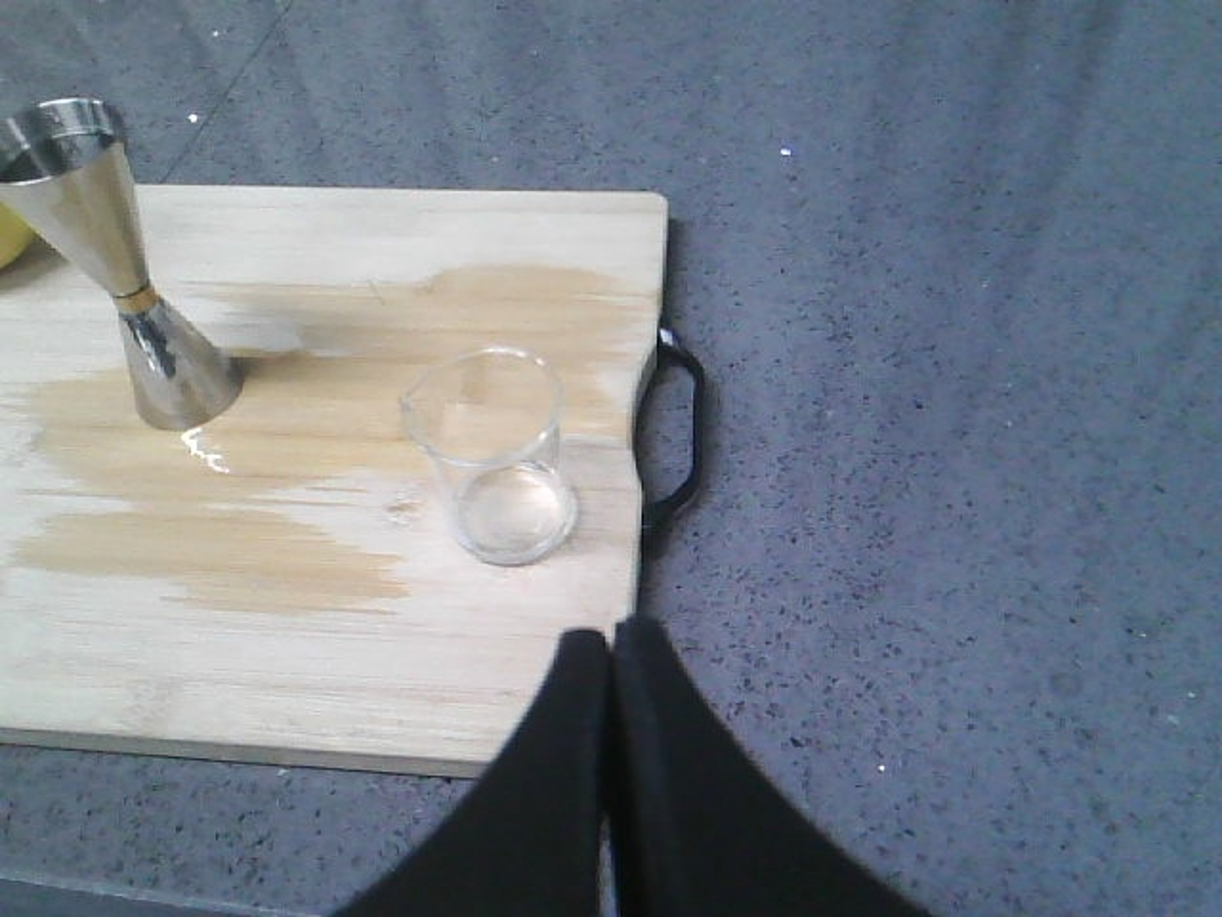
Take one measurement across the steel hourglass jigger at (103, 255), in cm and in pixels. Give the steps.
Real span ≈ 12.1 cm
Edges: (36, 107), (183, 430)
Apparent span = √((183 − 36)² + (430 − 107)²) = 355 px
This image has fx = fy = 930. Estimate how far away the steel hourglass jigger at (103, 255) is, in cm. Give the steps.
Distance from the camera = focal length × real span / apparent span = 930 × 12.1 / 355 = 31.7 cm
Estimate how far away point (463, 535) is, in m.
0.32
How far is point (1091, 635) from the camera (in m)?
0.30
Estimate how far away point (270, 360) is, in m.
0.38
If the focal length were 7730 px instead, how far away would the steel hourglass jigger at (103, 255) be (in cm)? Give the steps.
Distance from the camera = focal length × real span / apparent span = 7730 × 12.1 / 355 = 263.5 cm
